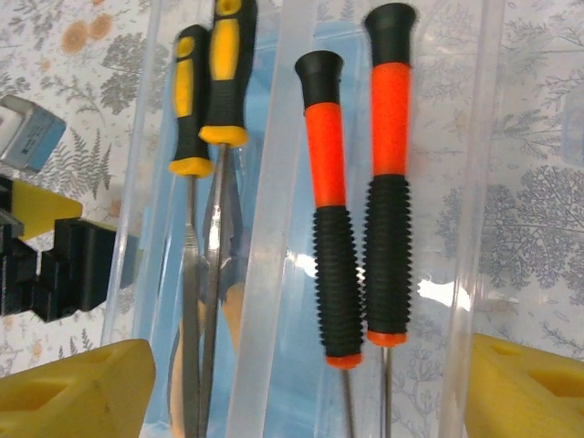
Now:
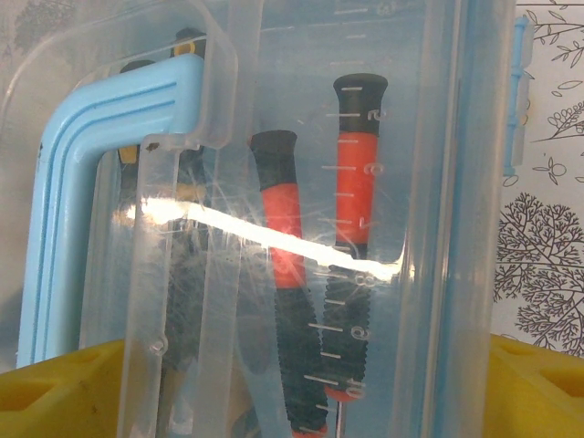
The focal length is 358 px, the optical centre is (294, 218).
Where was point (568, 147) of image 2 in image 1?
[501, 145]
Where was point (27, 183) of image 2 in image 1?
[112, 204]
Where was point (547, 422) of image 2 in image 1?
on the gripper
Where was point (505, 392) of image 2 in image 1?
on the gripper
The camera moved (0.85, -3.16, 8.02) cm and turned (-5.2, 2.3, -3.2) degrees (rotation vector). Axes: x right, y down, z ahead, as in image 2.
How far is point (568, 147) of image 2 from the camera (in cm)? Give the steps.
In image 1: (501, 145)
Lens distortion: small
Corrected for the turn = (501, 145) rotated by (5.2, -2.3, 3.2) degrees = (491, 124)
Parallax in x = 491 − 568 = -77 px
Pixels from centre = 491 − 294 = 197 px
Depth = (focal length × move right − pixels from centre × move ahead) ÷ parallax = (358 × 0.85 − 197 × 8.02) ÷ (-77) = (304.3 − 1579.94) ÷ (-77) = -1275.64 ÷ (-77) = 16.6 cm
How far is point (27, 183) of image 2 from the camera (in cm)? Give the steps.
In image 1: (112, 204)
Lens distortion: small
Corrected for the turn = (112, 204) rotated by (5.2, -2.3, 3.2) degrees = (94, 160)
Parallax in x = 94 − 27 = 67 px
Pixels from centre = 94 − 294 = -200 px
Depth = (focal length × move right − pixels from centre × move ahead) ÷ parallax = (358 × 0.85 − (-200) × 8.02) ÷ 67 = (304.3 − (-1604)) ÷ 67 = 1908.3 ÷ 67 = 28.5 cm
